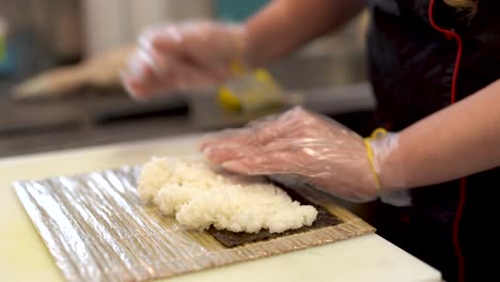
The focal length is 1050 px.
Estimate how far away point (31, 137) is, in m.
1.499
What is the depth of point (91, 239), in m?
0.943
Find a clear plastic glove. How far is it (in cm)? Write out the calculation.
Position in the image: (303, 154)
Endpoints: (205, 141), (380, 165)
Apparent size = sqrt((380 - 205)^2 + (165 - 141)^2) = 177 px
Actual size: about 17.4 cm
Depth = focal length * actual size / apparent size = 1050 * 17.4 / 177 = 103.2 cm
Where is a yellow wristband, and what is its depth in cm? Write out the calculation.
Position in the image: (371, 155)
Endpoints: (375, 129), (377, 188)
Apparent size = sqrt((377 - 375)^2 + (188 - 129)^2) = 59 px
Actual size: about 6.2 cm
Depth = focal length * actual size / apparent size = 1050 * 6.2 / 59 = 110.3 cm
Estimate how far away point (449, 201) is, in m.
1.100
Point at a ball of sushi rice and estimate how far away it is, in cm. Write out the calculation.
Position in the image: (219, 198)
Endpoints: (140, 178), (313, 221)
Apparent size = sqrt((313 - 140)^2 + (221 - 178)^2) = 178 px
Actual size: about 16.7 cm
Depth = focal length * actual size / apparent size = 1050 * 16.7 / 178 = 98.5 cm
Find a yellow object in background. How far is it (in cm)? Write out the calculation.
Position in the image: (250, 91)
Endpoints: (218, 92), (282, 90)
Apparent size = sqrt((282 - 218)^2 + (92 - 90)^2) = 64 px
Actual size: about 9.7 cm
Depth = focal length * actual size / apparent size = 1050 * 9.7 / 64 = 159.1 cm
